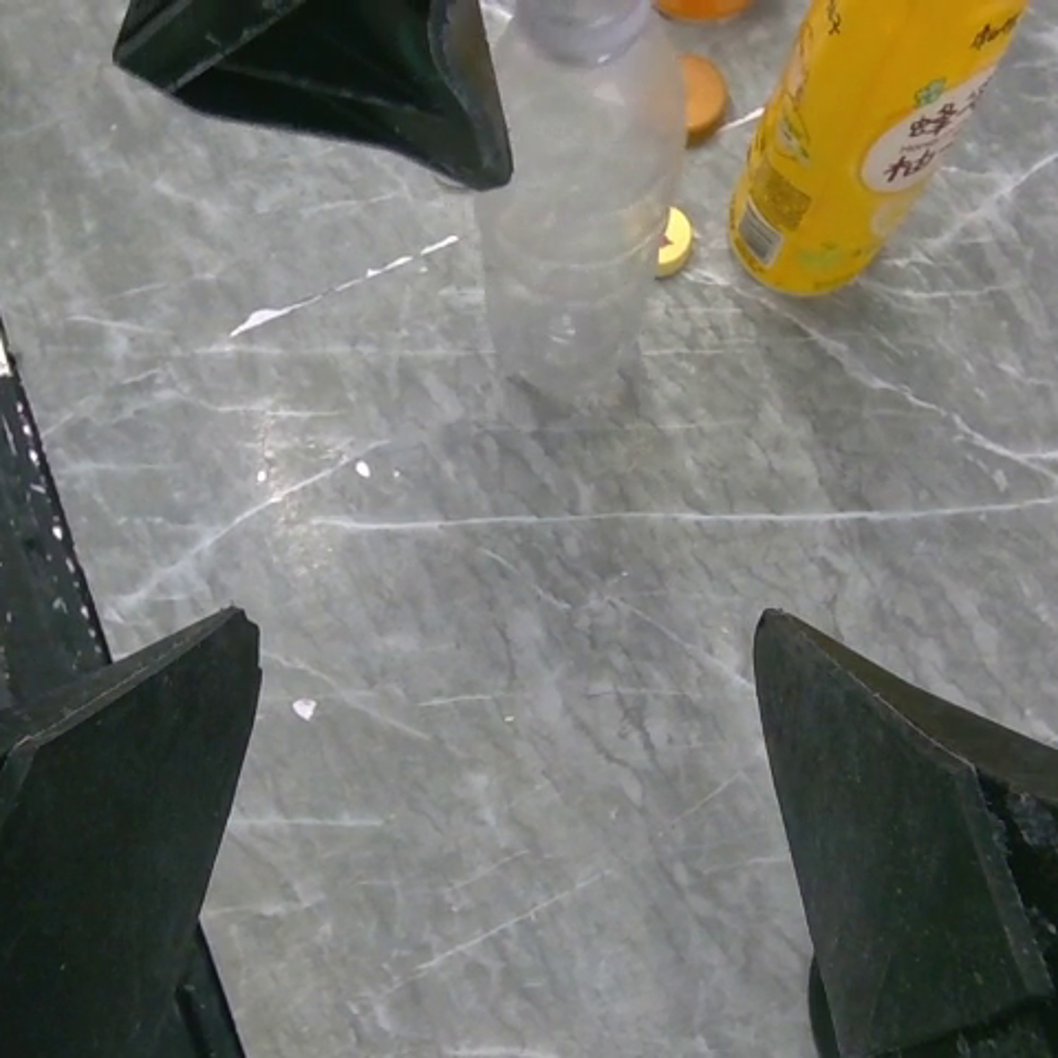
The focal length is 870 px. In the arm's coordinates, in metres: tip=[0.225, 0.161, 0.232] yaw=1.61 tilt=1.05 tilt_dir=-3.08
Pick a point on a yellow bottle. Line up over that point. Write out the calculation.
Yellow bottle: pixel (882, 82)
Spot straight below the gripper: (550, 658)
Offset right in the image: about 0.104 m
Offset up in the image: about 0.165 m
Image right, in the arm's axes = (cos(yaw), sin(yaw)) = (cos(1.61), sin(1.61)) = (-0.039, 0.999)
Image up, in the arm's axes = (-sin(yaw), cos(yaw)) = (-0.999, -0.039)
Move = offset right * image right + offset up * image up = 0.104 * (-0.039, 0.999) + 0.165 * (-0.999, -0.039) = (-0.169, 0.097) m
New position = tip + move = (0.225, 0.161) + (-0.169, 0.097) = (0.056, 0.258) m
Length of the move = sqrt((-0.169)^2 + 0.097^2) = 0.195 m
Lined up already (within 0.02 m)? 0.195 >= 0.02, so no
